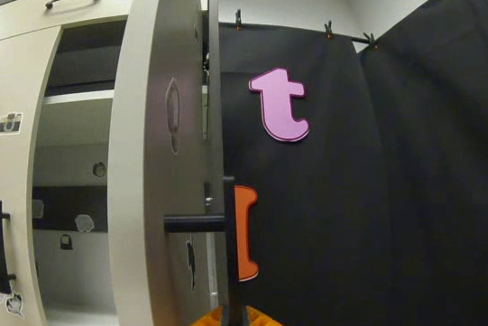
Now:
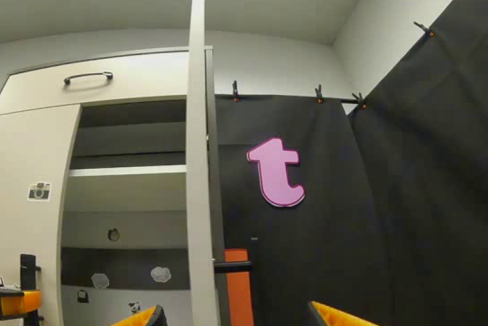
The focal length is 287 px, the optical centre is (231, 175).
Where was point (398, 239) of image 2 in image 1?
[402, 190]
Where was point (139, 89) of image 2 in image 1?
[130, 5]
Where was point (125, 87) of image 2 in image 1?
[114, 5]
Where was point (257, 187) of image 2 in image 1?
[259, 118]
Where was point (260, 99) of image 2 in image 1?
[264, 30]
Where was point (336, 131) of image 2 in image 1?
[345, 68]
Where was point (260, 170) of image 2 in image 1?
[262, 100]
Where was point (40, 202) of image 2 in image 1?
[9, 136]
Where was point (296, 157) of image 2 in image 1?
[301, 90]
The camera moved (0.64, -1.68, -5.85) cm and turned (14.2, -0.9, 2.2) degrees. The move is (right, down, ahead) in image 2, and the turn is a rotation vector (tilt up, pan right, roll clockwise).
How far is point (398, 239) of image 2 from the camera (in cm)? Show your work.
Match in image 1: (402, 190)
Lens distortion: too large to triangulate
Estimated depth ≈ 73.6 cm
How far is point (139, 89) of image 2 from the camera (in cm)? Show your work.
Match in image 1: (130, 5)
Lens distortion: too large to triangulate
Estimated depth ≈ 41.2 cm
